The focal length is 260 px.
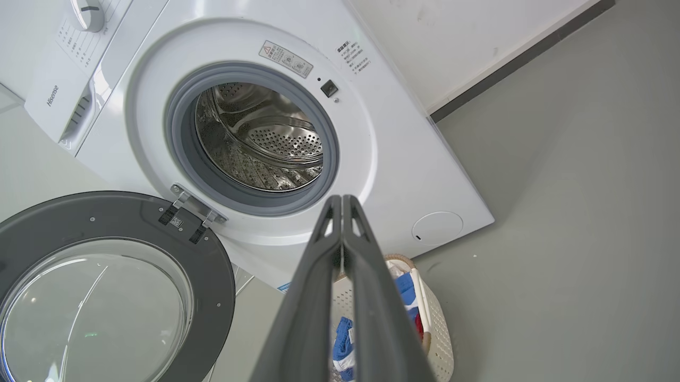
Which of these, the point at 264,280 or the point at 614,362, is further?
the point at 264,280

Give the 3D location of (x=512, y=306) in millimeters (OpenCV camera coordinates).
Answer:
(330, 224, 484)

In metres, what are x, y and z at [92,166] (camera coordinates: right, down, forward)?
(-0.521, -0.048, 0.540)

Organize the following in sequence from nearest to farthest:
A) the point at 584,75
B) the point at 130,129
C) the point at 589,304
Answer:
the point at 589,304, the point at 130,129, the point at 584,75

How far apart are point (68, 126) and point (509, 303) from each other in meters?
0.92

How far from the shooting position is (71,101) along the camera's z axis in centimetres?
46.3

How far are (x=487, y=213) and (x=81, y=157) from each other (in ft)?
2.87

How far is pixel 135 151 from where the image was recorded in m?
0.52

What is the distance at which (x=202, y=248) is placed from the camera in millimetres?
584

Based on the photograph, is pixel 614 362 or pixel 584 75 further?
pixel 584 75

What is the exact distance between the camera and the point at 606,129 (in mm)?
563

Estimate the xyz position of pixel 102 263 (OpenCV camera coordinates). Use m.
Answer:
(-0.430, 0.137, 0.465)

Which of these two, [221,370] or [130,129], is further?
[221,370]

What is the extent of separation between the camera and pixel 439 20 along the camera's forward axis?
855 millimetres

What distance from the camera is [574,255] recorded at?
1.525 ft

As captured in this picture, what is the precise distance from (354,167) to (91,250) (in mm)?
513

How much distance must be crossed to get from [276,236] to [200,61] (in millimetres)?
415

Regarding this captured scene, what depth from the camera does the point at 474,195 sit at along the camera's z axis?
1.769 feet

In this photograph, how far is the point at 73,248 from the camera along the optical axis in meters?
0.45

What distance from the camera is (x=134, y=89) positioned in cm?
44.7

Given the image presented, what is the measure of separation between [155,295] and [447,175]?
0.62 meters

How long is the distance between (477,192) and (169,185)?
67.2cm

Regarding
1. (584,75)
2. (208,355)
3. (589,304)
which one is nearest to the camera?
(589,304)
